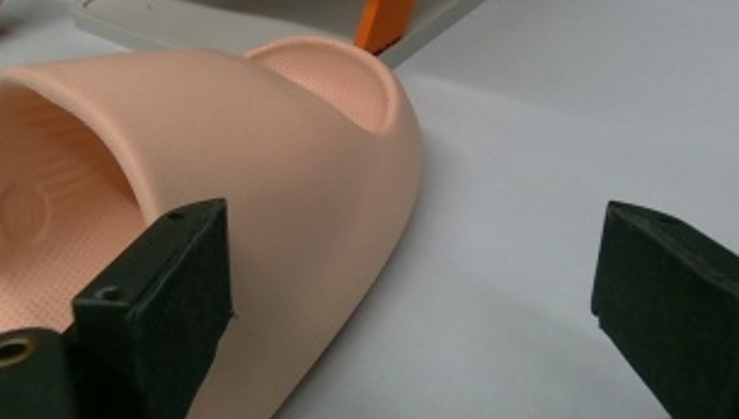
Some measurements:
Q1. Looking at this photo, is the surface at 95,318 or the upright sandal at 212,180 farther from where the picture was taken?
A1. upright sandal at 212,180

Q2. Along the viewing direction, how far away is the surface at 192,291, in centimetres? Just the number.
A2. 7.7

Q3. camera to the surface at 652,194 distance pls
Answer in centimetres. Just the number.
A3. 19.6

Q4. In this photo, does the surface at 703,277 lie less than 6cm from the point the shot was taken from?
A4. Nope.

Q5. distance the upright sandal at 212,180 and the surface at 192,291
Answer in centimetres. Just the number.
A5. 4.4

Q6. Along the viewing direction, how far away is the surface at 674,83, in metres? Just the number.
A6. 0.249

